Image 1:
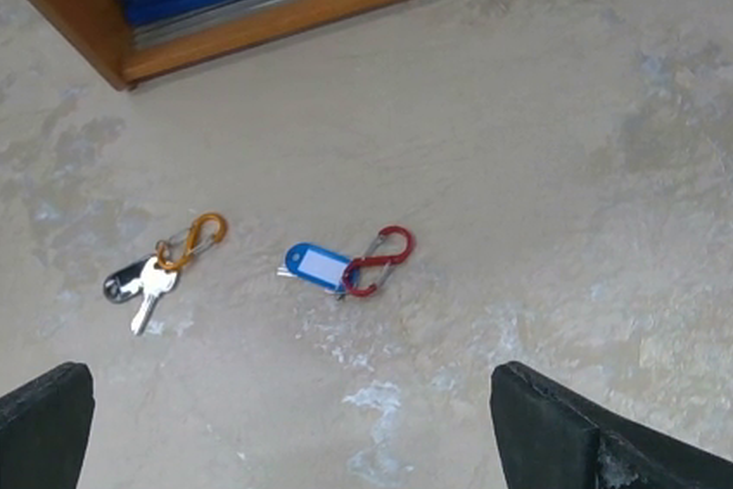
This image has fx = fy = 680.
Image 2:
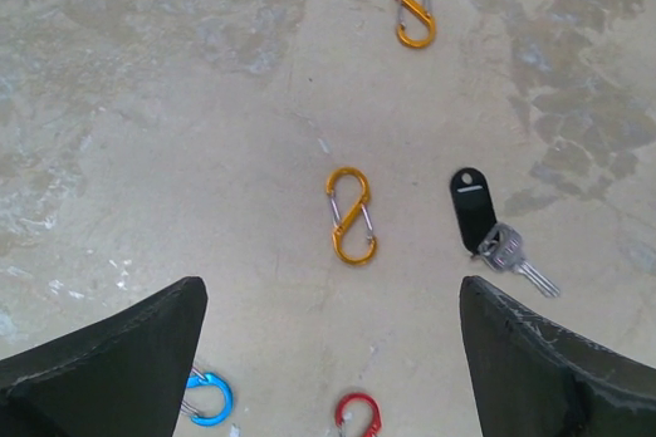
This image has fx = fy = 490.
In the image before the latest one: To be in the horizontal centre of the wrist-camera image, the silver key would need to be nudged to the right.
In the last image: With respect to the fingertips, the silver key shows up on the right side of the frame.
